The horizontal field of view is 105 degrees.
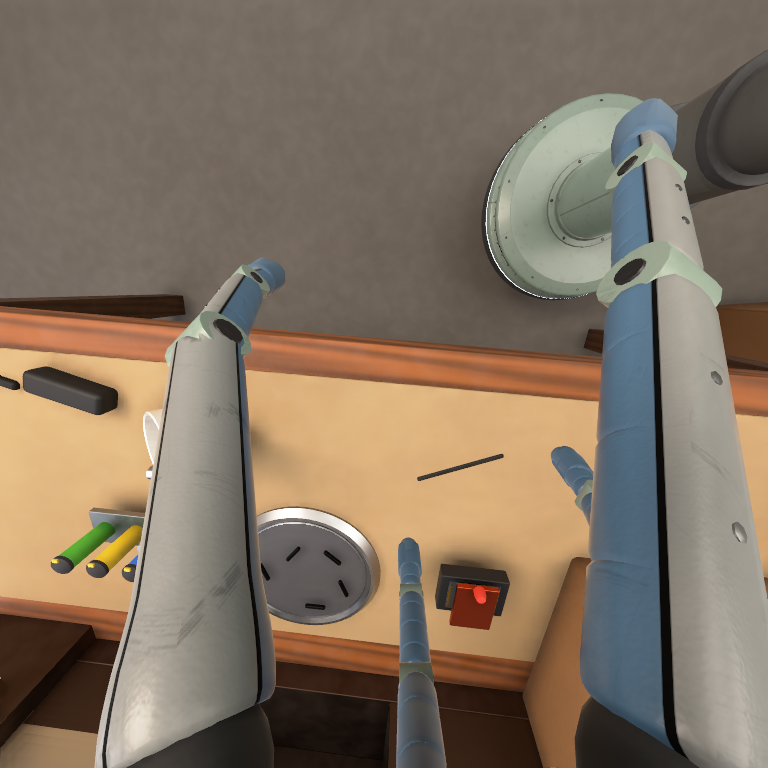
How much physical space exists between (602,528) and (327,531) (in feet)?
1.645

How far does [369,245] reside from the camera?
1012 millimetres

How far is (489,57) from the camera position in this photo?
0.841 metres

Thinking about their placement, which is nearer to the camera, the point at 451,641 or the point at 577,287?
the point at 451,641

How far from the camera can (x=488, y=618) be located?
0.434m

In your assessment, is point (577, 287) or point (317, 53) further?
point (317, 53)

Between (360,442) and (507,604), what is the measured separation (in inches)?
15.48

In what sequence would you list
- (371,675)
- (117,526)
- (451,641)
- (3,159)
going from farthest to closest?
(3,159) > (371,675) > (451,641) > (117,526)

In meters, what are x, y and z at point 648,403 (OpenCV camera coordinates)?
(0.037, 0.003, 0.041)

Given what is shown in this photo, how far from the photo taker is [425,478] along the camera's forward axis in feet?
1.437

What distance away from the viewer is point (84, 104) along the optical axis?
0.938 metres

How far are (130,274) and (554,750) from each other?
66.34 inches

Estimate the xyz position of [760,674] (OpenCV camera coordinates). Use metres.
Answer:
(0.034, 0.026, 0.027)

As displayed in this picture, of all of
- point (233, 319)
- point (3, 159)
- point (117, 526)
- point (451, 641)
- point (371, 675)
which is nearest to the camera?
point (233, 319)

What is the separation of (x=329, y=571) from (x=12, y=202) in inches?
64.79

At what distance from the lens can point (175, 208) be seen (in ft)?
3.329

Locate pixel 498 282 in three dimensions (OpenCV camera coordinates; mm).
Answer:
(397, -352, 1023)

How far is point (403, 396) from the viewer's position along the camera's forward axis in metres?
0.402

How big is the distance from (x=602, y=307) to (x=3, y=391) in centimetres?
147.9

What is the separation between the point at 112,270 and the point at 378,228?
3.279 ft

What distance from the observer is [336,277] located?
1051 millimetres

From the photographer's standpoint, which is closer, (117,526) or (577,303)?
(117,526)

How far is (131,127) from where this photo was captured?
949 millimetres
